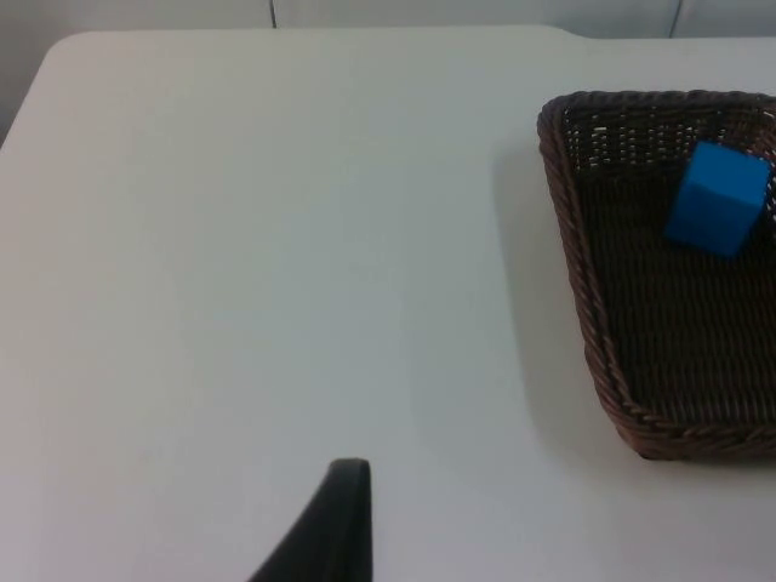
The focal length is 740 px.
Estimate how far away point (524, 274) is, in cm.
52.9
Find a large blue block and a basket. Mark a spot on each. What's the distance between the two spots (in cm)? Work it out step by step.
Large blue block: pixel (718, 200), depth ≈ 48.9 cm
Basket: pixel (570, 244), depth ≈ 45.5 cm
Gap across the image ≈ 10.8 cm
Depth gap = 48.9 - 45.5 = 3.4 cm
Total distance = √(gap across the image² + depth gap²) = √(10.8² + 3.4²) = 11.3 cm
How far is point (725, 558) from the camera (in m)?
0.399
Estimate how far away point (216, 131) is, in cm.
63.5
